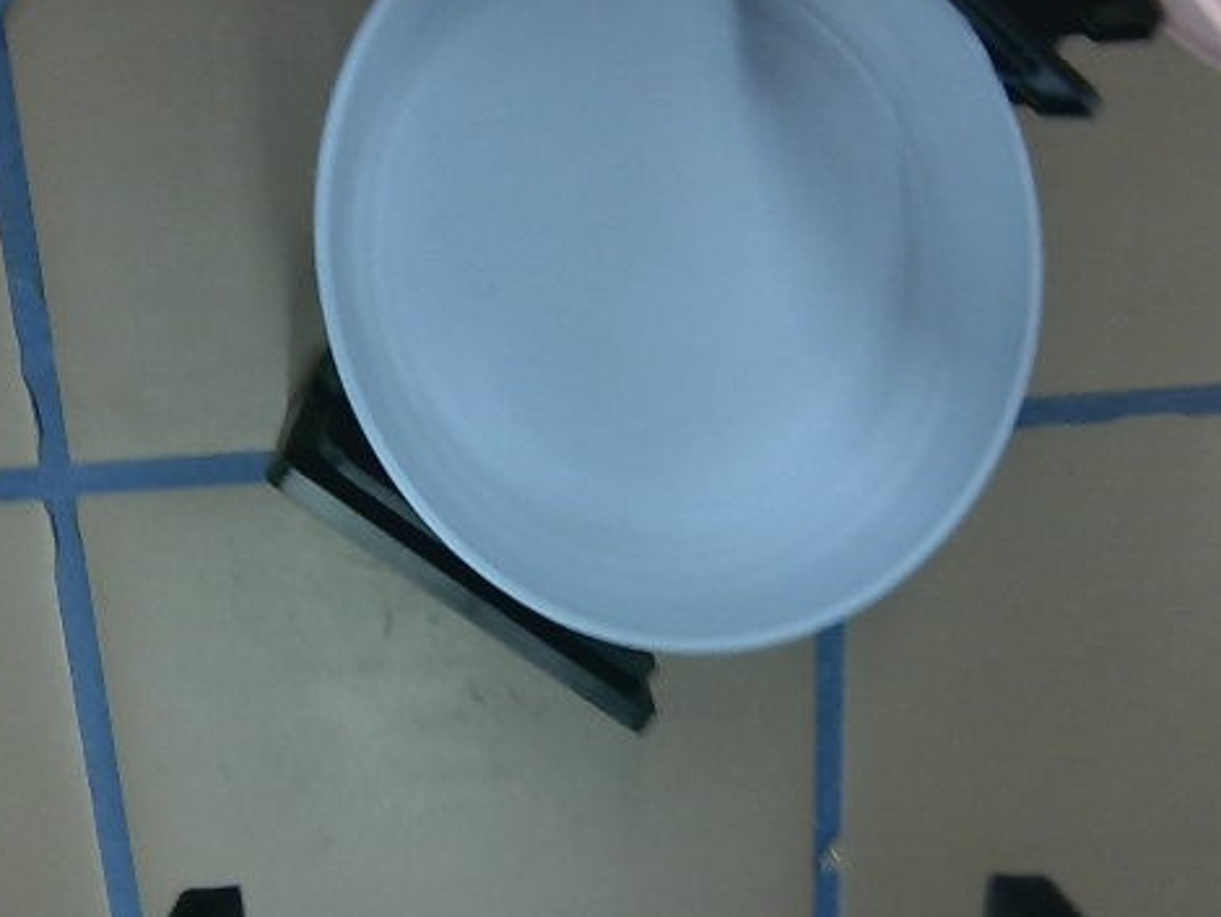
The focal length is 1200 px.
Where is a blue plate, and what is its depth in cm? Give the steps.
Location: (674, 281)
Edges: (315, 253), (1043, 253)
Size in pixels = 1043 - 315 = 728 px
Physical size ~ 19.8 cm
Depth = focal length * physical size / size in pixels = 1200 * 19.8 / 728 = 32.6 cm
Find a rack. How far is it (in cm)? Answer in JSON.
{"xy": [583, 679], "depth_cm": 31.4}
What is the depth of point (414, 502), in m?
0.295
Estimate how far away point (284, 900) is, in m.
0.405
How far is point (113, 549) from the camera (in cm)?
36.5
